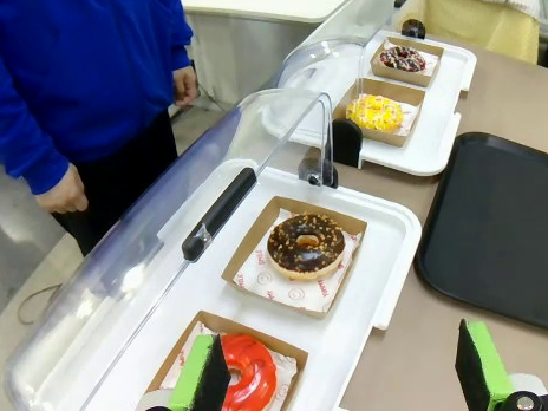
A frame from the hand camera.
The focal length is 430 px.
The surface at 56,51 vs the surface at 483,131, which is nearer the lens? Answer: surface at 56,51
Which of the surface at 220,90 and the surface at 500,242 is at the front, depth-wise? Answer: surface at 500,242
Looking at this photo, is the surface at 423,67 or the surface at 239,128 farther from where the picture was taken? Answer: surface at 423,67
